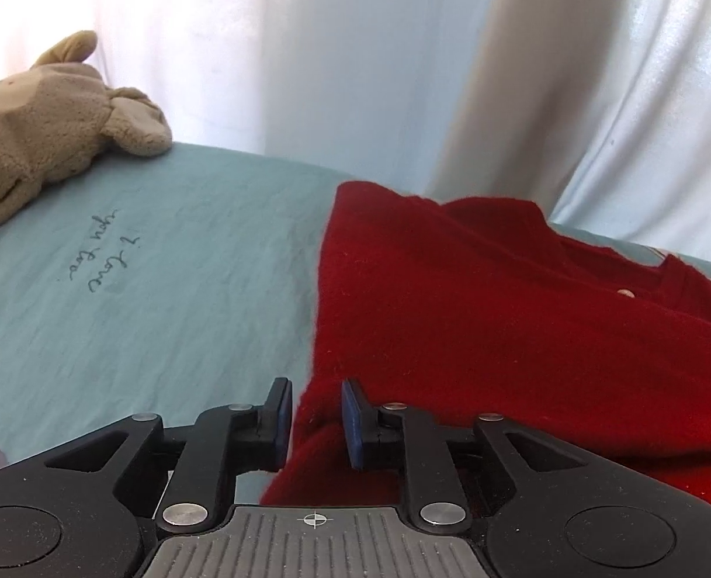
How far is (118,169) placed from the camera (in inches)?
13.46

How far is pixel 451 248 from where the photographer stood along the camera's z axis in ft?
0.937

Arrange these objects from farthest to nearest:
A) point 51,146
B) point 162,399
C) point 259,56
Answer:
point 259,56
point 51,146
point 162,399

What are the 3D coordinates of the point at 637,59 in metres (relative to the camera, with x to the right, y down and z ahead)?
(0.268, -0.207, 0.299)

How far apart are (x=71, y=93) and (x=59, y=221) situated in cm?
12.6

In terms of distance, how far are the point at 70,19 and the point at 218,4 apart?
0.639ft

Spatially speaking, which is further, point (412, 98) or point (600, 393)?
point (412, 98)

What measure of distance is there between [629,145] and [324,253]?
33.1cm

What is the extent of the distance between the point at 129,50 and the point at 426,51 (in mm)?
309

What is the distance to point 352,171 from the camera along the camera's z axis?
424mm

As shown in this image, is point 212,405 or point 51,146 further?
point 51,146

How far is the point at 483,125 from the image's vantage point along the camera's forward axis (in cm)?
36.3

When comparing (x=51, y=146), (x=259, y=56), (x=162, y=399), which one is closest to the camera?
(x=162, y=399)

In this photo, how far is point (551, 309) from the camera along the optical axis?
26.6 cm

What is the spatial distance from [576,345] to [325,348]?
6.21 inches

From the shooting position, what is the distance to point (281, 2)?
1.027 feet

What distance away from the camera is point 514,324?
0.251 meters

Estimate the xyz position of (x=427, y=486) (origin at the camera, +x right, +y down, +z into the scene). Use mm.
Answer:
(13, 34, 69)

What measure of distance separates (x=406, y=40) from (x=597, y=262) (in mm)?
249

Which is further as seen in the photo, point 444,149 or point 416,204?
point 444,149

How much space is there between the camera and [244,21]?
338 millimetres

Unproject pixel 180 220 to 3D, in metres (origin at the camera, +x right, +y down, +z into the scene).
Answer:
(-0.131, -0.052, 0.307)

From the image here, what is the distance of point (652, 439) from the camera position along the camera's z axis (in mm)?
205
